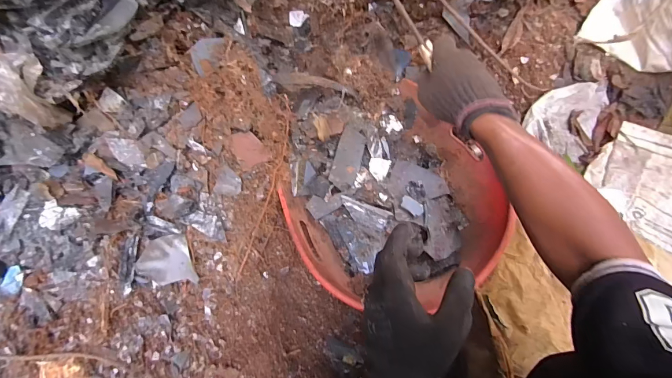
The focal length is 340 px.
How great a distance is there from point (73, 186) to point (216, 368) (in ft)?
1.22

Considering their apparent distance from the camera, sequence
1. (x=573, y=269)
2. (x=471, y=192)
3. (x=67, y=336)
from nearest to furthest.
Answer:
(x=573, y=269) → (x=67, y=336) → (x=471, y=192)

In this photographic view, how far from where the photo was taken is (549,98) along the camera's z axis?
2.343ft

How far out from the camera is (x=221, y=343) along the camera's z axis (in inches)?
21.96

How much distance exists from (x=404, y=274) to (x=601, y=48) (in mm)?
772

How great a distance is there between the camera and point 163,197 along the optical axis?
57.1 cm

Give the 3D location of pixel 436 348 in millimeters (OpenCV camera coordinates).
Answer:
(85, 134, 287)

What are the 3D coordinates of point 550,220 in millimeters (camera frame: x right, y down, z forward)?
(226, 33, 358)

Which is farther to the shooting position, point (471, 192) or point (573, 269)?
point (471, 192)

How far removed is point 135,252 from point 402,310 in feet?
1.49

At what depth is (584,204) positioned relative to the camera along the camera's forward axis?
35.0cm

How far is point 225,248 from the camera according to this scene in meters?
0.58

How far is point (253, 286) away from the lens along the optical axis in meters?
0.60

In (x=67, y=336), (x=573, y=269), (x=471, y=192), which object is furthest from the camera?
(x=471, y=192)

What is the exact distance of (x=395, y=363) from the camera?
289 millimetres

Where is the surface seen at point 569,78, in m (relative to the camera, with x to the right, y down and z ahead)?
(0.512, -0.241, 0.746)

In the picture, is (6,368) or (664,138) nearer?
(6,368)

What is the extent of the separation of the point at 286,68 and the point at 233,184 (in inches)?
11.92

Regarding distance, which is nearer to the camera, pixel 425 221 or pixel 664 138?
pixel 425 221

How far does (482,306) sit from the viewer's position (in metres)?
0.57

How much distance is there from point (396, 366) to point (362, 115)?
1.658ft

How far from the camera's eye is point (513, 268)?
0.64 m

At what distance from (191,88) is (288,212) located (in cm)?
27.5
